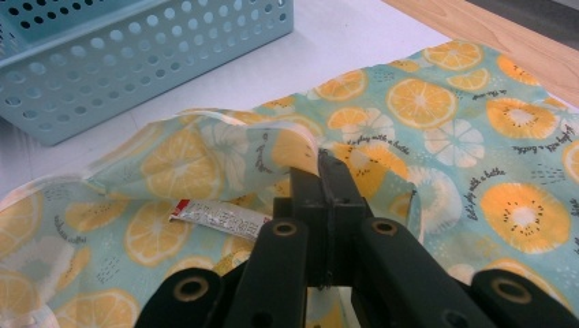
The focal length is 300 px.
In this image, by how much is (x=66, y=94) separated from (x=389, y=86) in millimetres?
265

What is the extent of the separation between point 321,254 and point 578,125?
0.244m

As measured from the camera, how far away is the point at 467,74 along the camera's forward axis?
253 millimetres

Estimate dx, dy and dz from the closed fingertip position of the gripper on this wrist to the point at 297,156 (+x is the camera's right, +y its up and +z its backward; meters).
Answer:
(-0.006, 0.009, -0.008)

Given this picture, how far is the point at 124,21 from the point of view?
0.220 m

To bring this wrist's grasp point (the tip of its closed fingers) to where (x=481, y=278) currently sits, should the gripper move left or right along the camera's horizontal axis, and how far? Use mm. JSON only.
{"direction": "right", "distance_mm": 30}

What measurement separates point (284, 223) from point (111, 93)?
24.8 cm

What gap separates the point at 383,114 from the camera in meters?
0.238

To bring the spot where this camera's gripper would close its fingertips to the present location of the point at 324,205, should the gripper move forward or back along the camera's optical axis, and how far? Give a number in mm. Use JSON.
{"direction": "back", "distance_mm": 28}

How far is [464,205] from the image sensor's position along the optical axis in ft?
0.636

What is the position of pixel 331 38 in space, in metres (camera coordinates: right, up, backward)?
(0.044, 0.131, -0.311)

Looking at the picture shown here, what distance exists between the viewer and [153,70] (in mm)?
262

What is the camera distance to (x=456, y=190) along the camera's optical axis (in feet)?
0.655

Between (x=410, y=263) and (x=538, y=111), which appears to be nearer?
(x=410, y=263)

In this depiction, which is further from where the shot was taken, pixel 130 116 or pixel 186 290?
pixel 130 116

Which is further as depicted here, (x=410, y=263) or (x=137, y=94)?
(x=137, y=94)

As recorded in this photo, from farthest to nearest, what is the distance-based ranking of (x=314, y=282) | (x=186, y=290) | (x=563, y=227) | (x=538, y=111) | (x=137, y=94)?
(x=137, y=94)
(x=538, y=111)
(x=563, y=227)
(x=314, y=282)
(x=186, y=290)

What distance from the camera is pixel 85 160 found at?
25.2 cm

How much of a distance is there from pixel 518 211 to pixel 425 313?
18.9 cm

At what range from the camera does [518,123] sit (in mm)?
217

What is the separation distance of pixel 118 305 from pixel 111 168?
0.282ft

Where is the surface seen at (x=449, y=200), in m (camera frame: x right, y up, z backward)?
(0.107, -0.024, -0.196)

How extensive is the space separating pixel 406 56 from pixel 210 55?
0.188m

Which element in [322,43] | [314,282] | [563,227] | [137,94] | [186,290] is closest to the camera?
[186,290]

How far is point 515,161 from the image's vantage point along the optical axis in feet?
0.673

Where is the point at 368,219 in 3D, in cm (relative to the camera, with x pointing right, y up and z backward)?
(2.1, -1.5, -7.8)

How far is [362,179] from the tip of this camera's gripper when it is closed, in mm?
82
